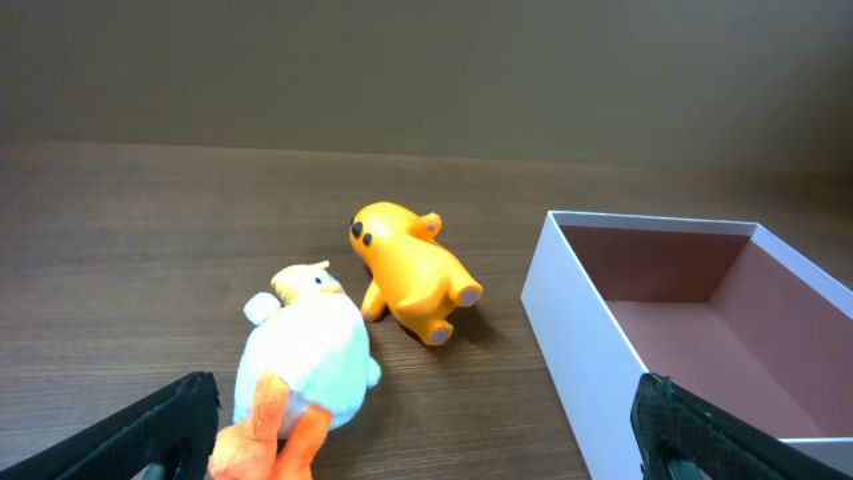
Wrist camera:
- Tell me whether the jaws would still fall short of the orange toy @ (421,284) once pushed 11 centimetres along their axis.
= Yes.
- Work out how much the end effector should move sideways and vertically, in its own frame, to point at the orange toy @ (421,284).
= 0.4 centimetres to the left, then 9.0 centimetres down.
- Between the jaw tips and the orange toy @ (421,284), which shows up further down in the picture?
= The jaw tips.
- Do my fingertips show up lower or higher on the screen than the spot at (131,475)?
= Higher.
